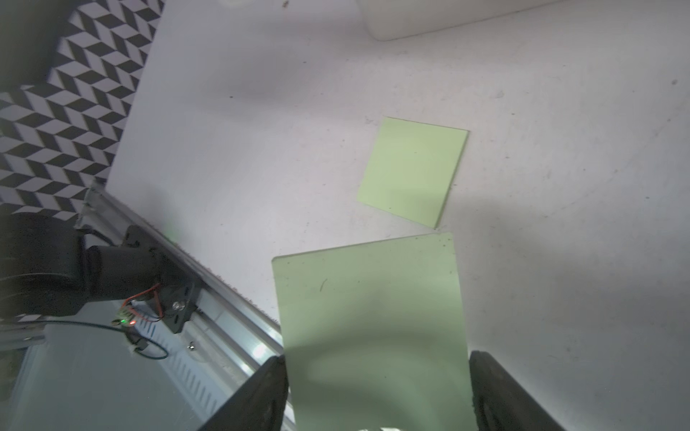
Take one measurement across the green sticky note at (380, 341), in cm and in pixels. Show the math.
True span: about 7.1 cm
Edge pixels: (285, 354), (464, 330)
Apparent span = sqrt((464 - 285)^2 + (354 - 330)^2) = 181 px
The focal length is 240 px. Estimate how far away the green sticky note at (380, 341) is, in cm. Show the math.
Distance from the camera = focal length * true span / apparent span = 240 * 7.1 / 181 = 9.4 cm
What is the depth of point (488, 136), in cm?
18.2
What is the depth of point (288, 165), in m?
0.261
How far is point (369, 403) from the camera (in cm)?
9.0
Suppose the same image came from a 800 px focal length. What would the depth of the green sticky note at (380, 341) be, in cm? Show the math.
Distance from the camera = focal length * true span / apparent span = 800 * 7.1 / 181 = 31.4 cm
